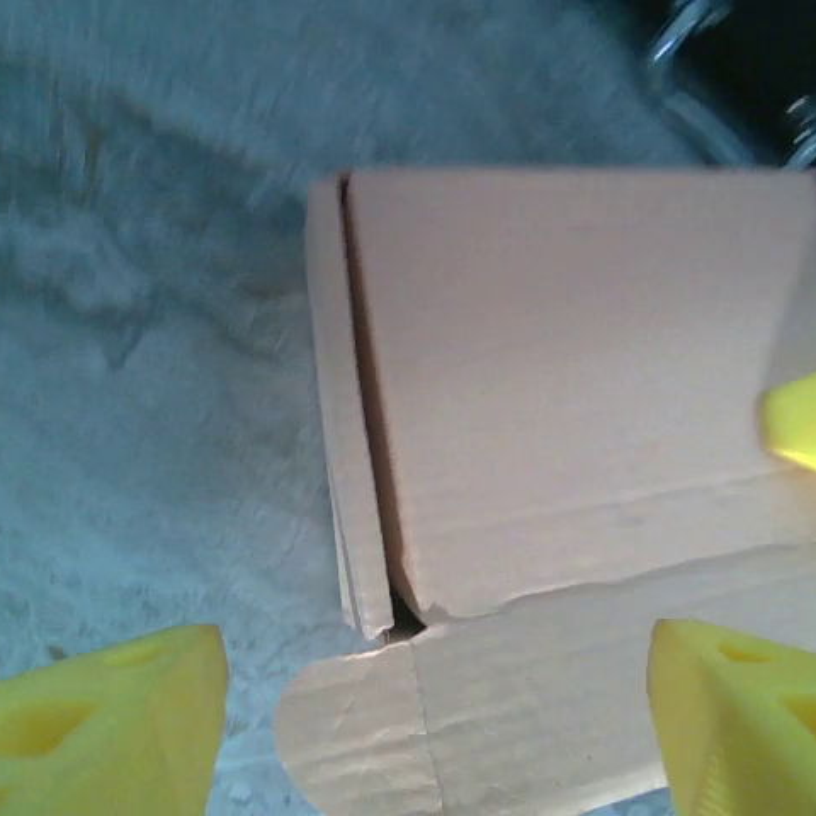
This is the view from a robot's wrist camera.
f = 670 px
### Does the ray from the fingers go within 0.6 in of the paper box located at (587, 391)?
no

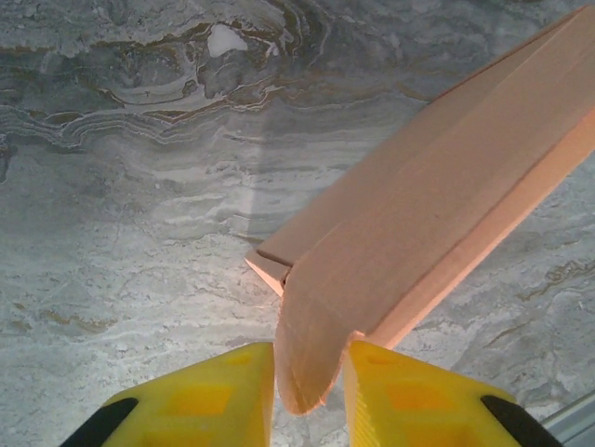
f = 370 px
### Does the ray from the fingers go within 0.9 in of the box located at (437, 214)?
no

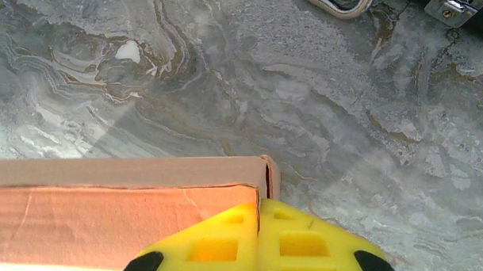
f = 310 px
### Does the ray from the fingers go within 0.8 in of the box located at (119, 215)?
no

